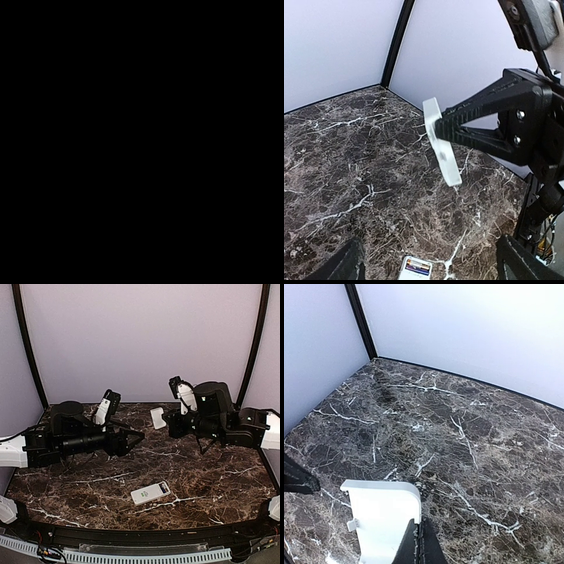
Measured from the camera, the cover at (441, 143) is 148 millimetres away.
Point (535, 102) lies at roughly 119 millimetres from the camera.
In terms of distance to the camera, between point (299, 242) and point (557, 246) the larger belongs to point (557, 246).
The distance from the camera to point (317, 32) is 473 millimetres.
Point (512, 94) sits 125 millimetres from the camera.
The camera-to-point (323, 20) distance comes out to 466 millimetres.
